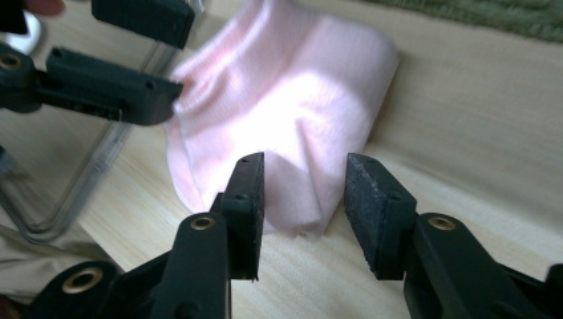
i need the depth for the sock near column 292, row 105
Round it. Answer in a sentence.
From the viewpoint of this photo, the sock near column 292, row 105 is 0.11 meters away.

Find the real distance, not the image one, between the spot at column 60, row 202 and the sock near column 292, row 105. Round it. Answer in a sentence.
The straight-line distance between the spot at column 60, row 202 and the sock near column 292, row 105 is 0.17 meters.

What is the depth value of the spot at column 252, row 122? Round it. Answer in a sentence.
The spot at column 252, row 122 sits 0.11 meters from the camera.

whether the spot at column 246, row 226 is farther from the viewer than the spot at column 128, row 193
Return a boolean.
False

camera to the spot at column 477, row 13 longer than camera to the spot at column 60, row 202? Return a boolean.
False

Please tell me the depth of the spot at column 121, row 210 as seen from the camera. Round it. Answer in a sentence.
From the lens, the spot at column 121, row 210 is about 0.17 meters away.

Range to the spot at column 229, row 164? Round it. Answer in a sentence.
The distance between the lens and the spot at column 229, row 164 is 0.11 meters.

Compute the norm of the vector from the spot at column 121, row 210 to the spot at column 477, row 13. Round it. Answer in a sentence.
The distance separating the spot at column 121, row 210 and the spot at column 477, row 13 is roughly 0.19 meters.

